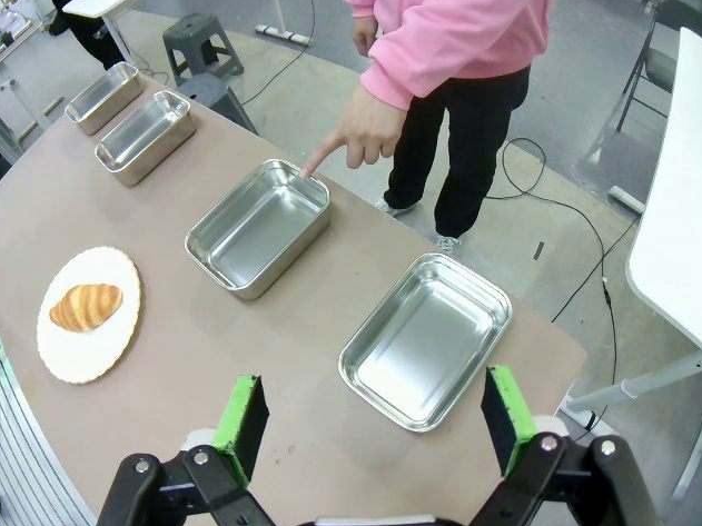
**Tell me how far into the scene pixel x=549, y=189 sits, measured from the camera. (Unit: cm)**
161.9 cm

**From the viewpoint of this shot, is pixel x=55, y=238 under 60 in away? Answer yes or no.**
yes

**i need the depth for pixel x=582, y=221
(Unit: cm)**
153.0 cm

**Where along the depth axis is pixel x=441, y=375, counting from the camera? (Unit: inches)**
17.6 in

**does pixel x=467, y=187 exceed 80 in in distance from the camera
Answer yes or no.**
no

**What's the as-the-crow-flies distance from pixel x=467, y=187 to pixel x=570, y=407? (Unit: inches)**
30.8 in

